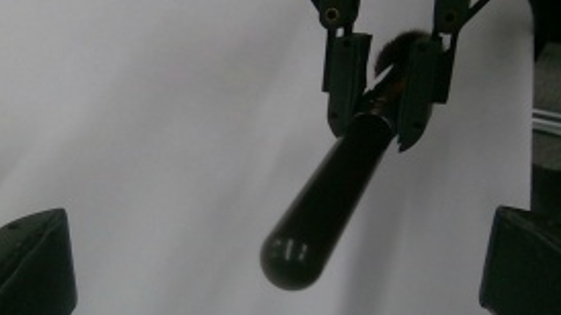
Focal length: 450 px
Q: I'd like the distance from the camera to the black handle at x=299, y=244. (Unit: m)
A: 0.11 m.
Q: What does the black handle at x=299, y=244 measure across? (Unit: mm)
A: 14 mm.
